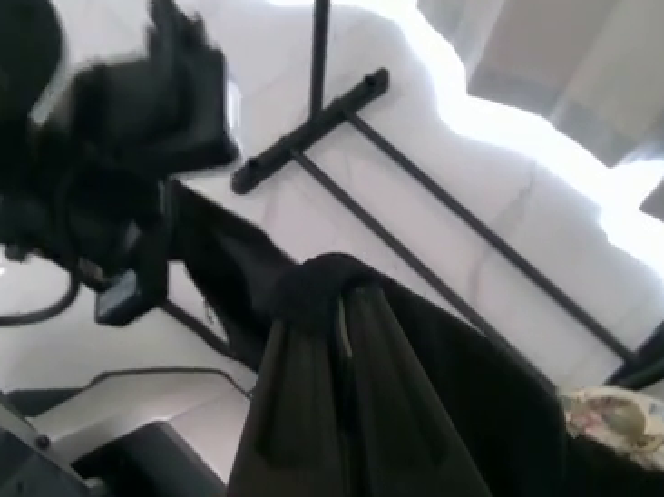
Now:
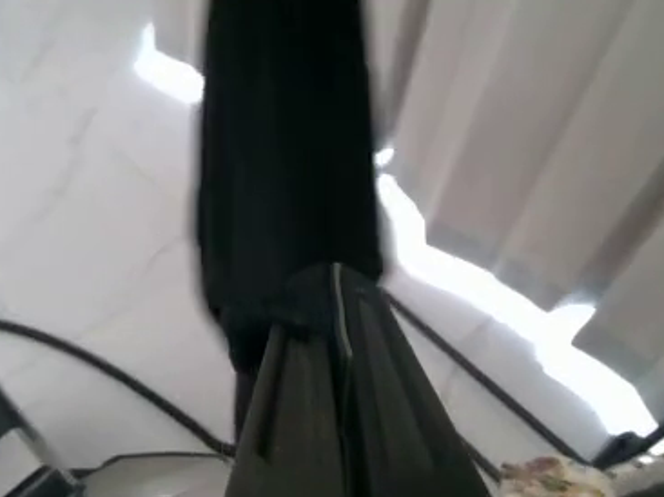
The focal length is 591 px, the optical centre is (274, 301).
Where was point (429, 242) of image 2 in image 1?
[471, 91]
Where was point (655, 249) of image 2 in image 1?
out of view
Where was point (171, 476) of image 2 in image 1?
[168, 395]
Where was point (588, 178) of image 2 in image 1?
out of view
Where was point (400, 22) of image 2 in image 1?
out of view
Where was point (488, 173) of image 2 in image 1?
out of view
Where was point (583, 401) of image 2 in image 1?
[645, 276]
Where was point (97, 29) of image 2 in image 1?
out of view
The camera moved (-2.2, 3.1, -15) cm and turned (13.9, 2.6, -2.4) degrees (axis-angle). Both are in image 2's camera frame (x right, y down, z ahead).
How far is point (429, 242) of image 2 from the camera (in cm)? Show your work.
Match in image 1: (471, 91)
Lens distortion: small
Corrected for the turn = (471, 91) rotated by (-13.9, -2.6, 2.4) degrees = (437, 251)
Parallax in y = 251 - 242 = 9 px, too small to triangulate
Estimated depth ≈ 137.9 cm
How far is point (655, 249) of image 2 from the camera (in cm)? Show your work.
Match in image 1: out of view, so can't triangulate
Estimated depth ≈ 102.5 cm
